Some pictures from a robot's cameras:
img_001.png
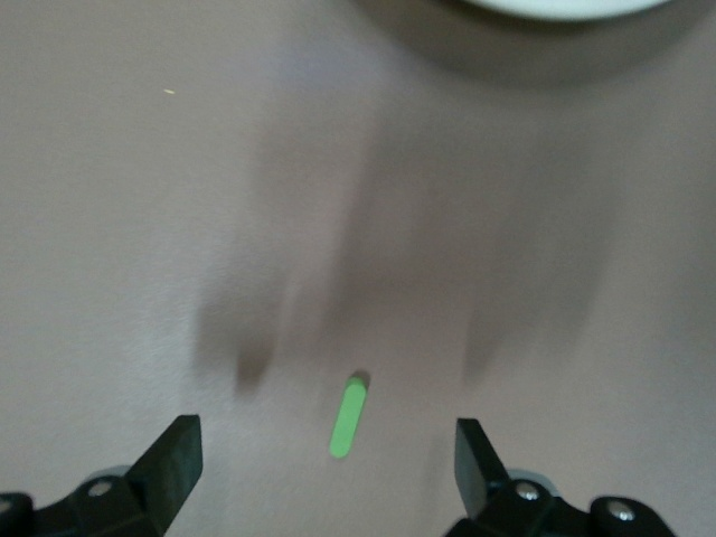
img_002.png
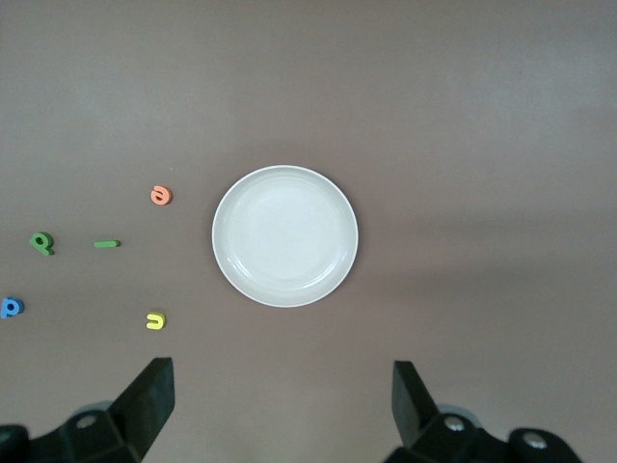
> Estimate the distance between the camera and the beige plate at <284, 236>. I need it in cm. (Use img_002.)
Around 52.8 centimeters.
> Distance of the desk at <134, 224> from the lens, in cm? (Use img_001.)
17.1 centimeters.
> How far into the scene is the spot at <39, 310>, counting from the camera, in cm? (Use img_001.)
Approximately 17.3 centimeters.
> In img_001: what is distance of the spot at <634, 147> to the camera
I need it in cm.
Close to 17.8 centimeters.
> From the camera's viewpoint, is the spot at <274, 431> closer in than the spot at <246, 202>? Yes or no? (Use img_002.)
No.
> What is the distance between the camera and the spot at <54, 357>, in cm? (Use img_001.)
Roughly 17.6 centimeters.
